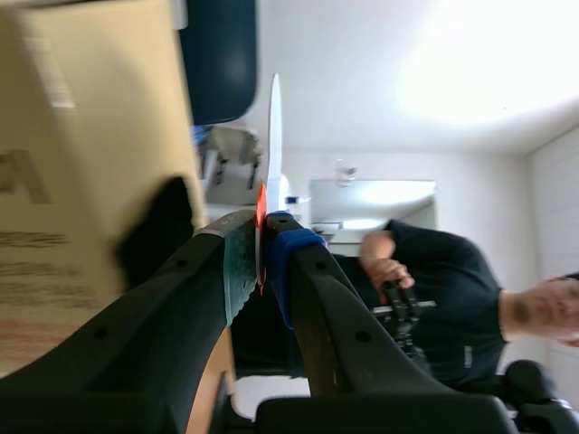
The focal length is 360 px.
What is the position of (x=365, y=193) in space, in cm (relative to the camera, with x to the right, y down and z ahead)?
(50.9, -16.0, 256.3)

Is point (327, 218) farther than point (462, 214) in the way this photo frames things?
Yes

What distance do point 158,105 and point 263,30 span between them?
4.436 ft

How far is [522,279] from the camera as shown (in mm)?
2297

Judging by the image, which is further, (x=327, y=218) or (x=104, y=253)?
(x=327, y=218)

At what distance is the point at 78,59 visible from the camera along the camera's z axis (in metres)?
0.11

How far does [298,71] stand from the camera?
159.3 cm

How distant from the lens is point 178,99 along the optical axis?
0.19 metres

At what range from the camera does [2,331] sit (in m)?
0.17

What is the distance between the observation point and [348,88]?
1.70 metres

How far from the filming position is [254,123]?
2.05 metres

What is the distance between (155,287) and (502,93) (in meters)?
2.01

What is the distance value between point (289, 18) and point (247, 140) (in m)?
0.85

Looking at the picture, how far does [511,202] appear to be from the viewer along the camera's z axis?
2346mm

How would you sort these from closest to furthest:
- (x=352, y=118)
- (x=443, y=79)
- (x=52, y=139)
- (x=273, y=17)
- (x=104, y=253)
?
1. (x=52, y=139)
2. (x=104, y=253)
3. (x=273, y=17)
4. (x=443, y=79)
5. (x=352, y=118)

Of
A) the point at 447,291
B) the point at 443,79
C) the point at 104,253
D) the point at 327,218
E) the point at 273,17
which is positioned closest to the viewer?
the point at 104,253

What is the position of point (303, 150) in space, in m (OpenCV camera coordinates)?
(0.055, -0.442, 2.426)

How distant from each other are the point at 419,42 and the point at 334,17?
369 millimetres

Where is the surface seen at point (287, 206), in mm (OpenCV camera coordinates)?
(-57, -60, 2484)

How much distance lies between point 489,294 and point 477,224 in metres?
1.54

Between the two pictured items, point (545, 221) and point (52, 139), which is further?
point (545, 221)

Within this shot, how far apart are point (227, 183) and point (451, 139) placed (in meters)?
1.50

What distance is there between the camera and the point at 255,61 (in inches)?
26.61
